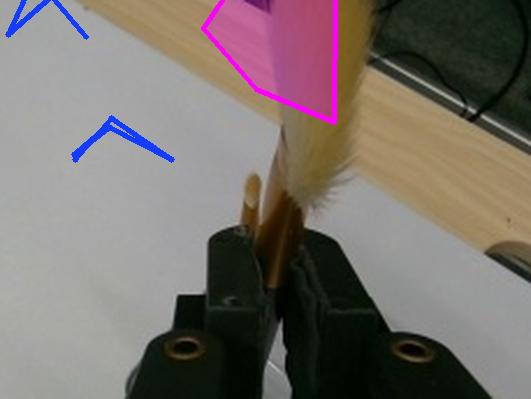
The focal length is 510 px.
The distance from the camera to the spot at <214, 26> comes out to 40.4 centimetres.
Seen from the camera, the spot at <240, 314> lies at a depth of 7.5 centimetres.
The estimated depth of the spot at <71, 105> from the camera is 33.2 centimetres.
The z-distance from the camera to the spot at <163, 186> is 30.3 centimetres.
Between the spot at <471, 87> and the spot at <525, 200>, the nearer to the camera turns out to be the spot at <525, 200>.
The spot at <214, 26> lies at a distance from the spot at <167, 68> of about 7.5 centimetres.
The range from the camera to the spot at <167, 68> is 35.1 centimetres.
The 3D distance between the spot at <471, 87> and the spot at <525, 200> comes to 102.4 centimetres.
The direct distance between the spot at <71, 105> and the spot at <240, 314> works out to 29.8 centimetres.
